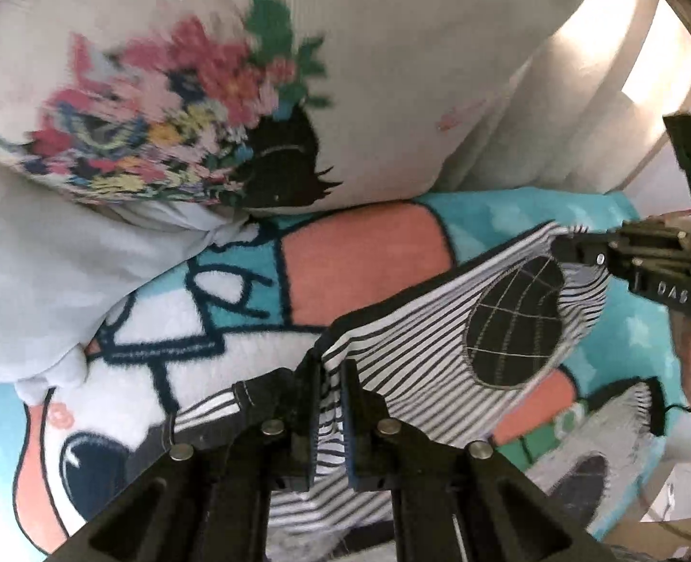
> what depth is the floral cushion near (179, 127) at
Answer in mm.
80
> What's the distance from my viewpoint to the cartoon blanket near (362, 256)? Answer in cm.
21.6
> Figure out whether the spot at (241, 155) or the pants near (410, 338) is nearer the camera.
spot at (241, 155)
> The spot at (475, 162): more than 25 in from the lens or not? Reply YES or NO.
NO
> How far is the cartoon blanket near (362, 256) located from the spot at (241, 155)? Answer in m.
0.128
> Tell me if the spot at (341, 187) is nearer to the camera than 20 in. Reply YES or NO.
YES
